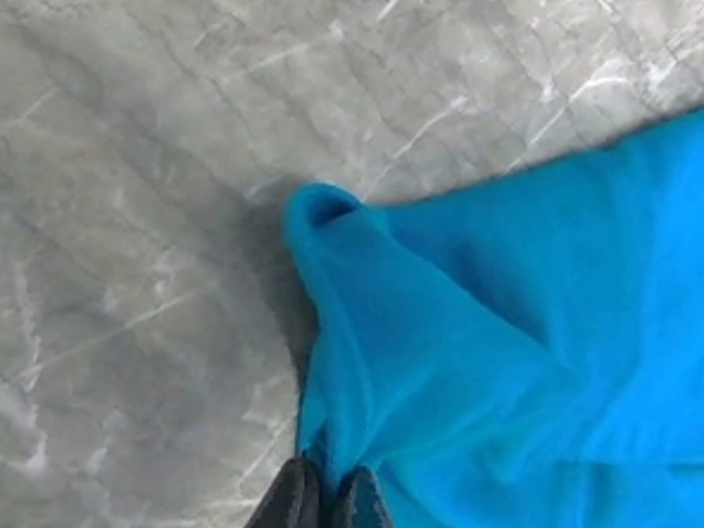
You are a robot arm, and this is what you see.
In camera coordinates, the surface at <110, 105> has a depth of 16.5 cm.
Taking depth into account, the surface at <110, 105> and the surface at <598, 379> are 12.8 cm apart.
The surface at <124, 115> and the surface at <681, 63> sit about 12.6 cm from each other.
Of the two, the surface at <124, 115> and the surface at <510, 500>, the farther is the surface at <510, 500>.
From the lens, the surface at <598, 379> is about 22.2 cm away.
Between the surface at <510, 500> and the surface at <434, 360>, the distance is 5.9 cm.
